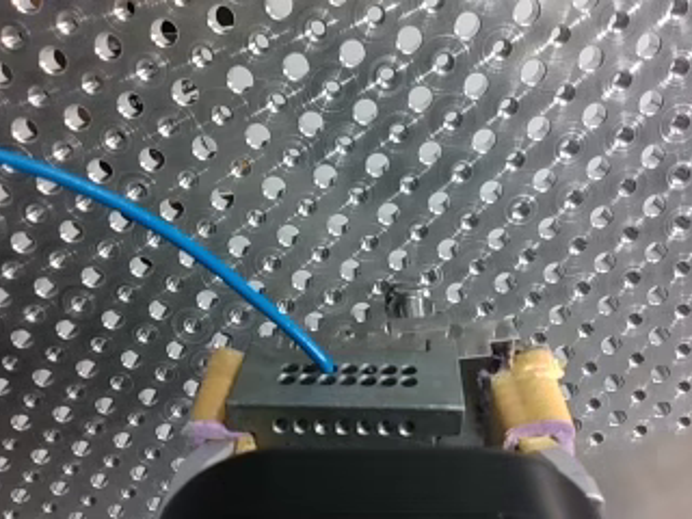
What's the depth of the perforated table at (615, 163) in this frame? Use cm. Answer: Along the camera's viewing axis, the perforated table at (615, 163) is 23.9 cm out.
Let me check the distance from the perforated table at (615, 163) to the spot at (161, 44). Use cm. Answer: From the perforated table at (615, 163) to the spot at (161, 44) it is 16.7 cm.
Find the depth of the spot at (623, 221). Use cm. Answer: The camera is separated from the spot at (623, 221) by 24.9 cm.
